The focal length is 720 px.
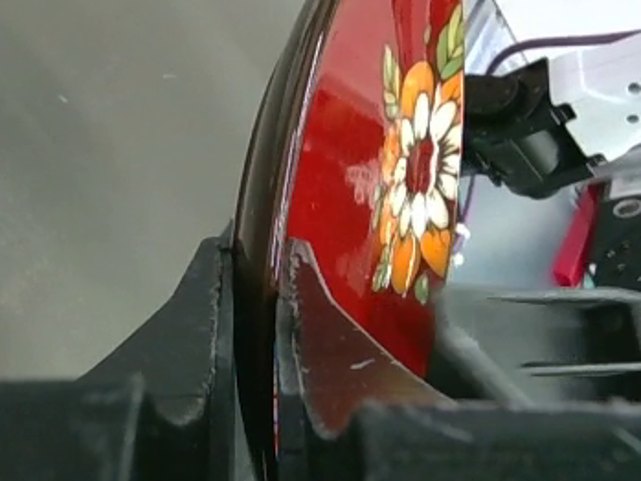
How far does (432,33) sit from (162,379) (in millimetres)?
167

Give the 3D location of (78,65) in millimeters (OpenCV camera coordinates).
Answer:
(-131, -95, 372)

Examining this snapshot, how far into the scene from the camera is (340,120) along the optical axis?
0.599ft

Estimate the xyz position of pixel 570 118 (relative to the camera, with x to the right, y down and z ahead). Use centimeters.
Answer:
(16.1, -8.0, 47.4)

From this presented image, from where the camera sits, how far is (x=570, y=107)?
47.2cm

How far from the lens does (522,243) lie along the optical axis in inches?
30.05

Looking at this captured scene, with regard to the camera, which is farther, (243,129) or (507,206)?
(507,206)

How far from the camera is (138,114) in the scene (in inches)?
15.74

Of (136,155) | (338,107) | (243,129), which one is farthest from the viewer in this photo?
(243,129)

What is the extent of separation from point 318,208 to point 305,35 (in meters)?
0.060

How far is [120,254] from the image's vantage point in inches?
14.93

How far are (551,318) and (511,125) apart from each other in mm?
278

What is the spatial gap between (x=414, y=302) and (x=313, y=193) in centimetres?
7.6

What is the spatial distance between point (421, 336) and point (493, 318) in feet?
0.097

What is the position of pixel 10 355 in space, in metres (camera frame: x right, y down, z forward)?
(-0.143, 0.053, 0.325)

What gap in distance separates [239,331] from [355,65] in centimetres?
10.7

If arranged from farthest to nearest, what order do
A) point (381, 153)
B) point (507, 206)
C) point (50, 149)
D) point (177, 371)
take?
point (507, 206) → point (50, 149) → point (381, 153) → point (177, 371)

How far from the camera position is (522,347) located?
8.81 inches

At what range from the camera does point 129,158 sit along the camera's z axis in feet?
1.284

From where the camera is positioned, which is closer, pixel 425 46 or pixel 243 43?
pixel 425 46

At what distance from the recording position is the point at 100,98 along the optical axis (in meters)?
0.380

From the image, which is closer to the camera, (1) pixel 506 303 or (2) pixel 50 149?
(1) pixel 506 303

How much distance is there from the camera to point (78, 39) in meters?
0.374
